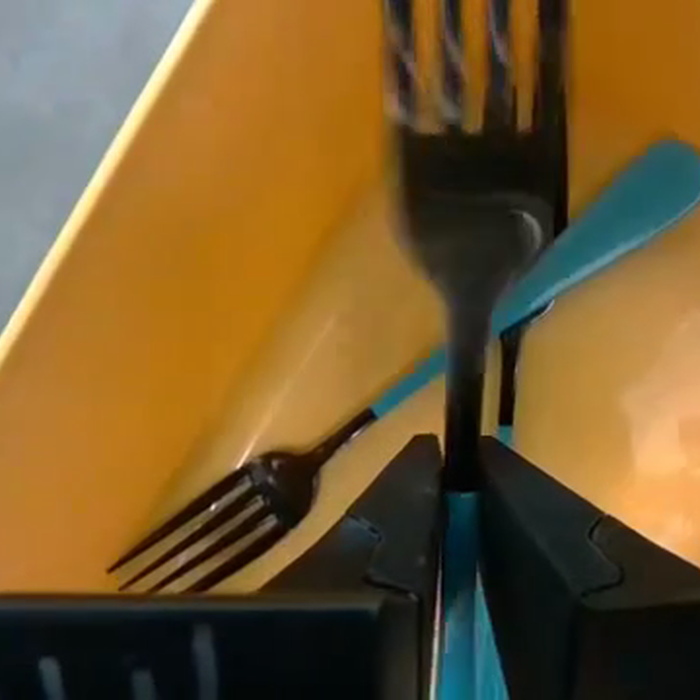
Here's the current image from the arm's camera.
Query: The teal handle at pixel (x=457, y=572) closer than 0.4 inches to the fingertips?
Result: no
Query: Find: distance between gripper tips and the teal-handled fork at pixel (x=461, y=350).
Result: 2.7 centimeters
